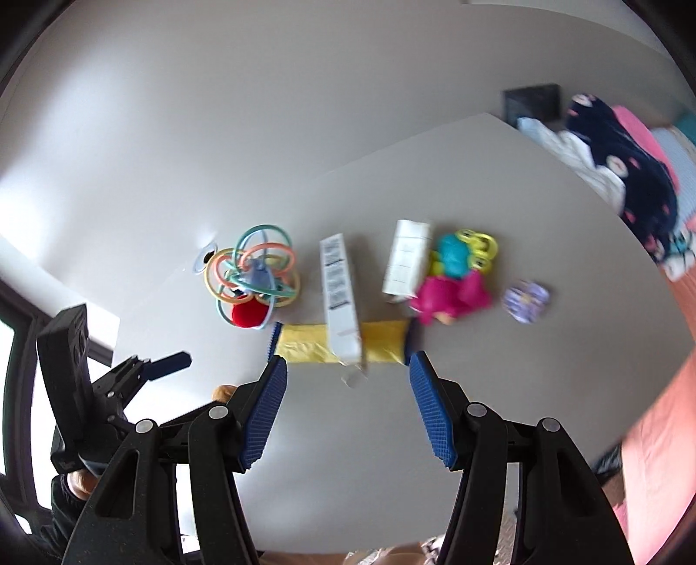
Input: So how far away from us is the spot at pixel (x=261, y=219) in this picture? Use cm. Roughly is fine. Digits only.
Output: 43
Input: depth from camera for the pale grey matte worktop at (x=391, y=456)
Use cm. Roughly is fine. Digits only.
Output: 19
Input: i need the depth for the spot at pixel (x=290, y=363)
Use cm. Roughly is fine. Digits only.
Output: 27
